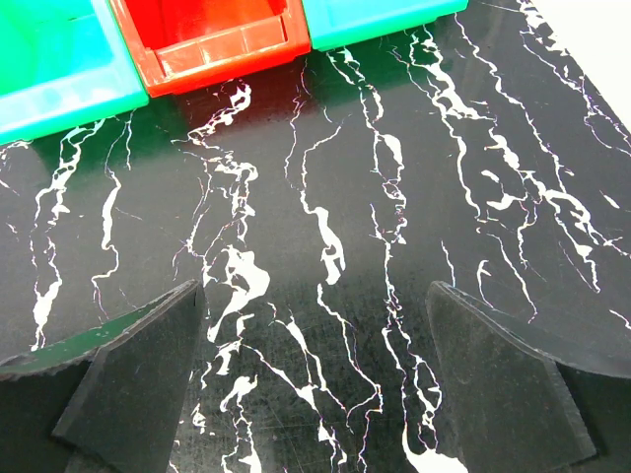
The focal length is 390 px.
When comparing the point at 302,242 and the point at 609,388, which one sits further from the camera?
the point at 302,242

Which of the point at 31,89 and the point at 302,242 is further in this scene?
the point at 31,89

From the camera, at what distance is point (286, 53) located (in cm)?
27.4

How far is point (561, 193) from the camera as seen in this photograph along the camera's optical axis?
23.4cm

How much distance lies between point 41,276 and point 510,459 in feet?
0.890

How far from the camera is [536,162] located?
24.6 cm

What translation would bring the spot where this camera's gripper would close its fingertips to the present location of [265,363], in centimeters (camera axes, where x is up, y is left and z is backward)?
(-4.6, 2.7, -5.6)

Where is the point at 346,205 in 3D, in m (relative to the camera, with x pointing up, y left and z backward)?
(0.022, -0.017, -0.245)

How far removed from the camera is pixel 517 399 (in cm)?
8.2

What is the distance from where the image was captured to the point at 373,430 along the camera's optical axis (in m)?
0.185

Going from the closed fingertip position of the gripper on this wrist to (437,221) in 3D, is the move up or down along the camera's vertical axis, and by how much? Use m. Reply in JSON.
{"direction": "up", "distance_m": 0.031}

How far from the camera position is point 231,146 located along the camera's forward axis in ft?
0.910

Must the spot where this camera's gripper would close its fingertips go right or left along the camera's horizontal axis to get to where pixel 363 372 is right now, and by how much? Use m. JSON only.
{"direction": "right", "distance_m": 0.024}

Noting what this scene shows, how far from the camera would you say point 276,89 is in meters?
0.300

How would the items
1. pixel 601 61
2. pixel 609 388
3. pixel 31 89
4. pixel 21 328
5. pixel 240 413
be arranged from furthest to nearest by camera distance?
pixel 601 61
pixel 31 89
pixel 21 328
pixel 240 413
pixel 609 388

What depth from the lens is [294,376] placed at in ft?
0.657

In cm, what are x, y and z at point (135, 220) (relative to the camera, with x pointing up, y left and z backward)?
(1.4, 12.2, -25.6)

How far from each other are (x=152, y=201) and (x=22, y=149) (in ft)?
0.432

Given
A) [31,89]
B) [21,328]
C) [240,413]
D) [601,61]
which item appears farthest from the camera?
[601,61]

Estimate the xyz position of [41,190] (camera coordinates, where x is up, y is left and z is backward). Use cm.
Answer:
(3.6, 20.1, -27.6)

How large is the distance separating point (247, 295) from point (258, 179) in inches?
3.21

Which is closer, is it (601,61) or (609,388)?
(609,388)

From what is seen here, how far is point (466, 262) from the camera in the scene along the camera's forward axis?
0.220 meters

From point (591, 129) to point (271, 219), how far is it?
22.0 centimetres

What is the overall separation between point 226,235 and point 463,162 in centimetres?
16.1

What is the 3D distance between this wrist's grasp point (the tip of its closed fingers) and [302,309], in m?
0.070

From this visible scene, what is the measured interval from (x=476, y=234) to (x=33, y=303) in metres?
0.273
